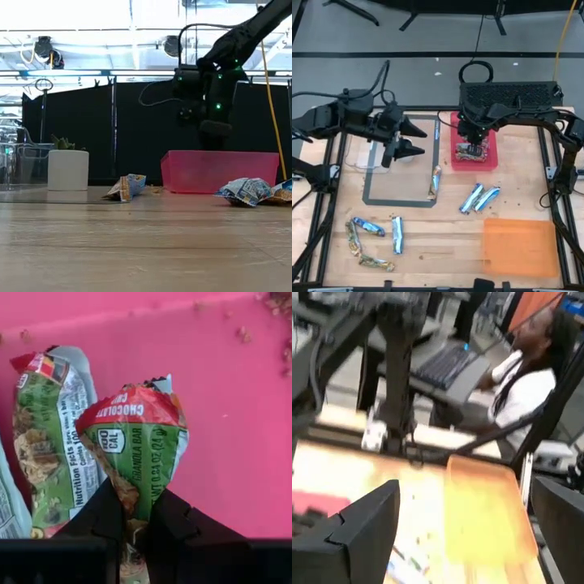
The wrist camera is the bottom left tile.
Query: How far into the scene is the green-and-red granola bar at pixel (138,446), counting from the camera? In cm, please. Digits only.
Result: 7.3
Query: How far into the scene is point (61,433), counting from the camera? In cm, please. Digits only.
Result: 11.5
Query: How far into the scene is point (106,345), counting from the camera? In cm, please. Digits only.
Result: 13.6
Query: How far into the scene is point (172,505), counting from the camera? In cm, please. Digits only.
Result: 7.8
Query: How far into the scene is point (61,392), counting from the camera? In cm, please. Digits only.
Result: 11.2
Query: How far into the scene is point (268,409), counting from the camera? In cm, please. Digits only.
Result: 16.2
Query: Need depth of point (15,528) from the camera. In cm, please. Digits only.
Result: 11.3
